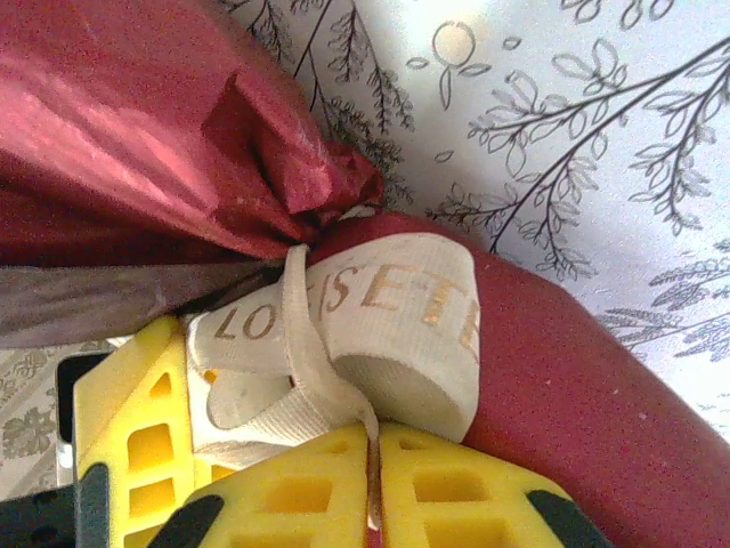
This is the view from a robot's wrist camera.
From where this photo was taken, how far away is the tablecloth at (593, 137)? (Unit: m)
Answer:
0.090
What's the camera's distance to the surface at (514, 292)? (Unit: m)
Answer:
0.099
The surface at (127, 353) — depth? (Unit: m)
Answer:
0.116
